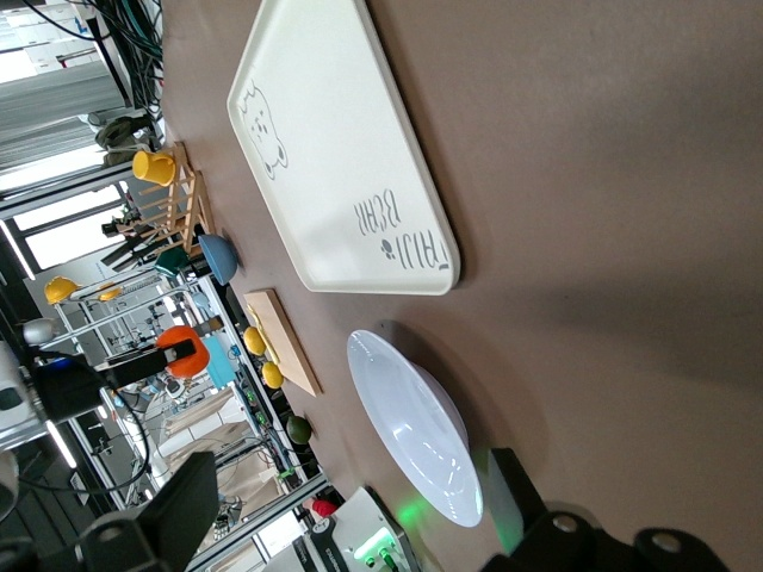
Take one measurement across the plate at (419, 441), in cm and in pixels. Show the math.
Real size ~ 20.6 cm
Edges: (356, 331), (481, 517)
Apparent size = sqrt((481 - 356)**2 + (517 - 331)**2) = 224 px
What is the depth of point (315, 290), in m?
0.606
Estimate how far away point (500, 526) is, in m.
0.135
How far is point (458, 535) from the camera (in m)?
0.593
